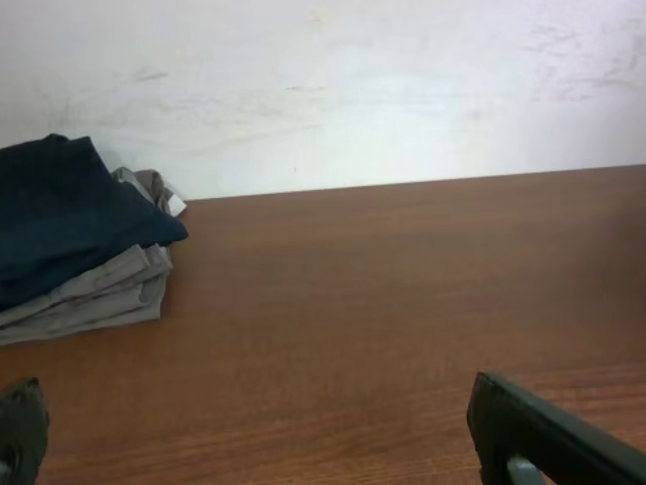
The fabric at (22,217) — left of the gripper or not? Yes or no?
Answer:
yes
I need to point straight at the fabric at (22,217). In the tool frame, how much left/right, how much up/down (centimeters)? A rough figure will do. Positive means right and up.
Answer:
(-25, -10)
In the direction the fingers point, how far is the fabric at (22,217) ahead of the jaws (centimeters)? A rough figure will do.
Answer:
34
